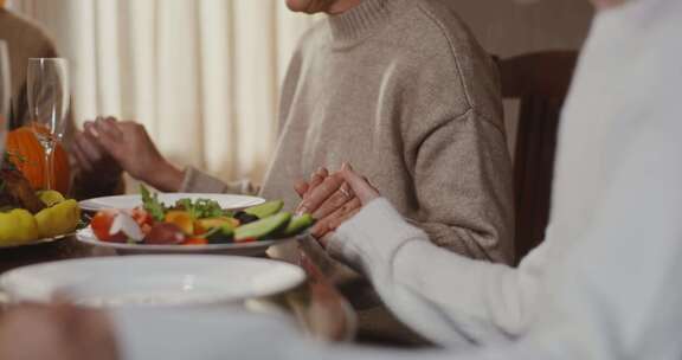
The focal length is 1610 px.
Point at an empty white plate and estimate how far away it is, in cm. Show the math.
Position in the image: (168, 200)
Endpoints: (81, 203), (263, 200)
Size in pixels = sqrt((263 - 81)^2 + (203 - 200)^2) = 182 px
Physical size: about 25.9 cm
Distance = focal length * physical size / size in pixels = 1610 * 25.9 / 182 = 229.1 cm
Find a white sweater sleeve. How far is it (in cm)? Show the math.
Position in the image: (433, 280)
Endpoints: (339, 230), (519, 329)
Size in pixels = sqrt((519 - 339)^2 + (329 - 230)^2) = 205 px
Physical size: about 22.6 cm
Distance = focal length * physical size / size in pixels = 1610 * 22.6 / 205 = 177.5 cm
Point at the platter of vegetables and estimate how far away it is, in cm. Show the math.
Position in the image: (193, 227)
Endpoints: (77, 235), (311, 225)
Size in pixels = sqrt((311 - 77)^2 + (235 - 225)^2) = 234 px
Physical size: about 27.3 cm
Distance = focal length * physical size / size in pixels = 1610 * 27.3 / 234 = 187.8 cm
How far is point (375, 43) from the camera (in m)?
2.756
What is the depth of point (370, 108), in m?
2.744
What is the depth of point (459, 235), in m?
2.430
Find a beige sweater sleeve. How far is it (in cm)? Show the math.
Position in the image: (465, 188)
Endpoints: (455, 119), (477, 257)
Size in pixels = sqrt((477 - 455)^2 + (257 - 119)^2) = 140 px
Physical size: about 21.7 cm
Distance = focal length * physical size / size in pixels = 1610 * 21.7 / 140 = 249.6 cm
